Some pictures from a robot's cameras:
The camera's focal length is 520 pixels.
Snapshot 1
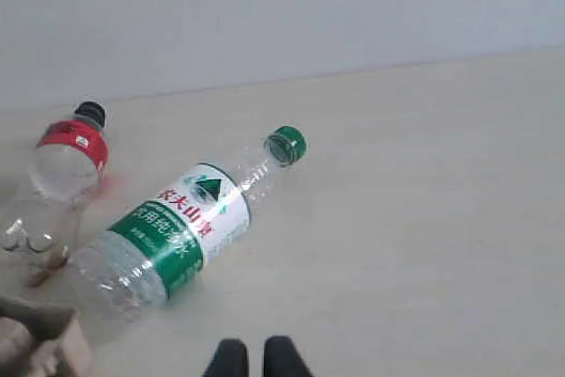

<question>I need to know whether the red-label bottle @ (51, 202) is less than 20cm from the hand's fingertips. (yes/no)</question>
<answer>no</answer>
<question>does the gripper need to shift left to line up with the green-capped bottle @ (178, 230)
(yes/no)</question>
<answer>yes</answer>
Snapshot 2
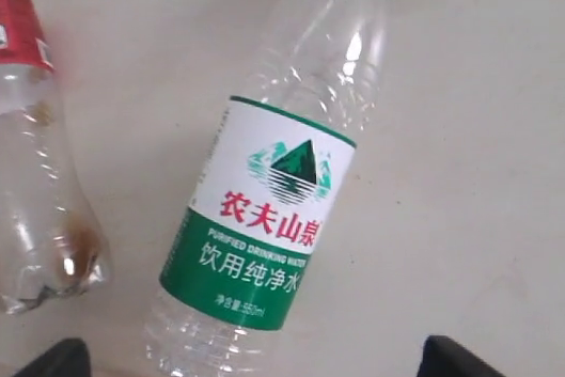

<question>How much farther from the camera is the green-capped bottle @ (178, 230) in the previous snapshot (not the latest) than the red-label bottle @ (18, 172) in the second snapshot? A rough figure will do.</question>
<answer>5cm</answer>
